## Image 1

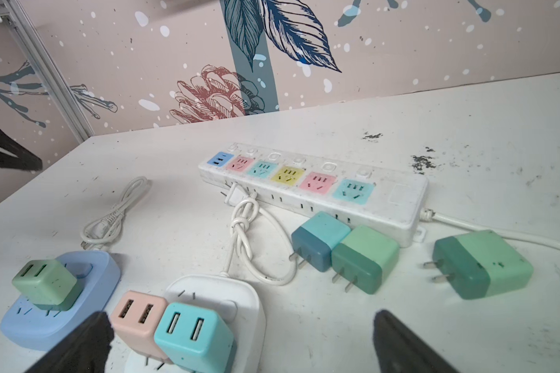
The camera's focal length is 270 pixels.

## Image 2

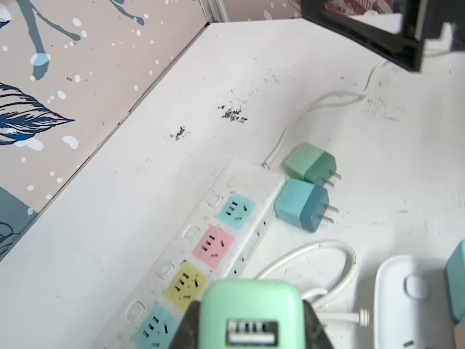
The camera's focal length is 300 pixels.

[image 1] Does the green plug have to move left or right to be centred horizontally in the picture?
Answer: right
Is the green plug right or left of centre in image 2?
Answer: right
